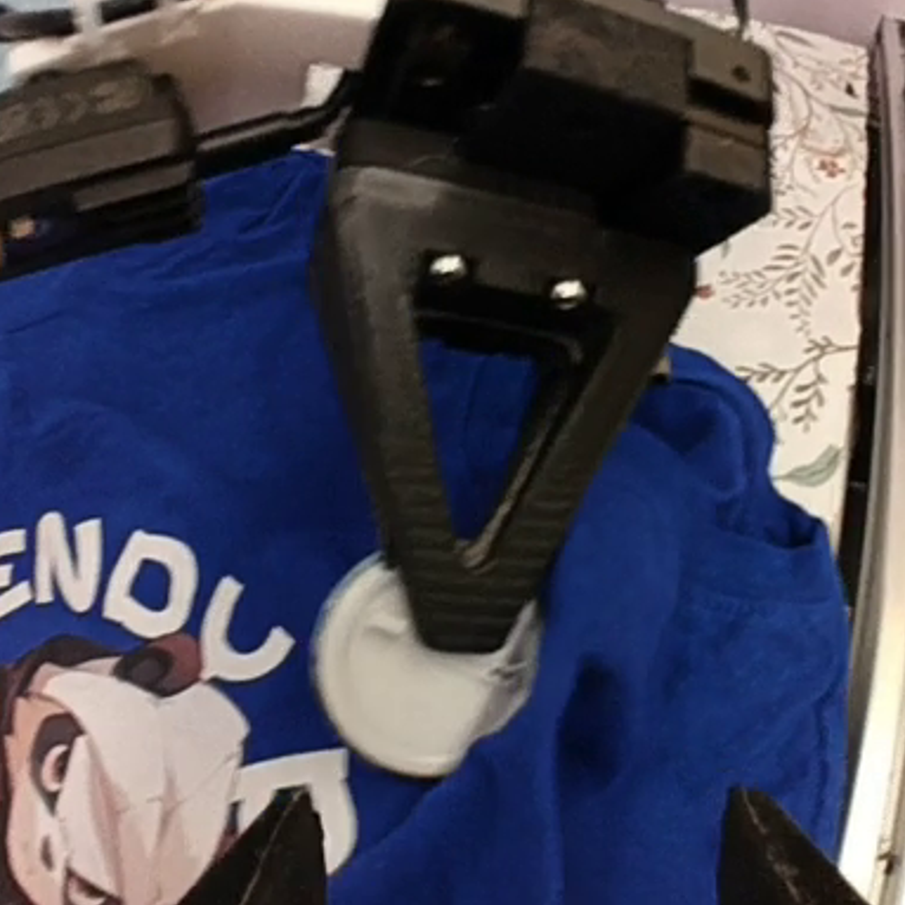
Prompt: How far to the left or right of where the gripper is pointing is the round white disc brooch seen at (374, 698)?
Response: About 0.025m to the left.

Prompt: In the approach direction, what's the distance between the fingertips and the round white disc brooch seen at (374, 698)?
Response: Approximately 0.035m.

